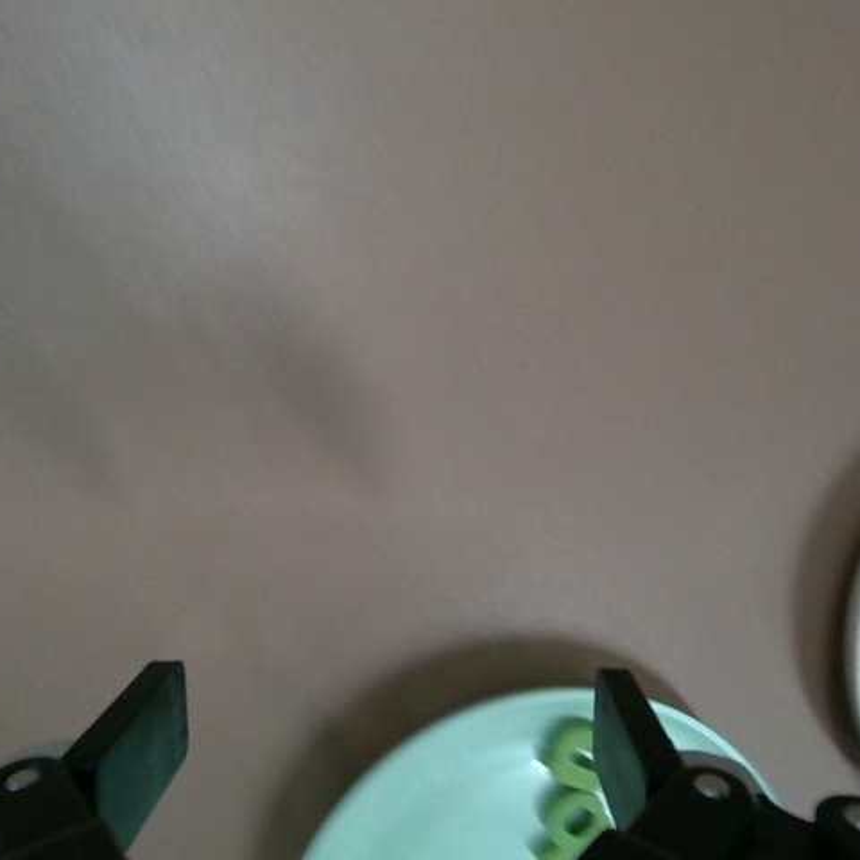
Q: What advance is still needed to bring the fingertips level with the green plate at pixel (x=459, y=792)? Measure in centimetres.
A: approximately 9.2 cm
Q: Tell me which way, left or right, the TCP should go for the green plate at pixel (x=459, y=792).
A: right
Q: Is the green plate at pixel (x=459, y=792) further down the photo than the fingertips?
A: yes
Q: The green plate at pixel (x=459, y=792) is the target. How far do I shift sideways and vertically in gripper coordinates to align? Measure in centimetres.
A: right 1.9 cm, then down 8.2 cm
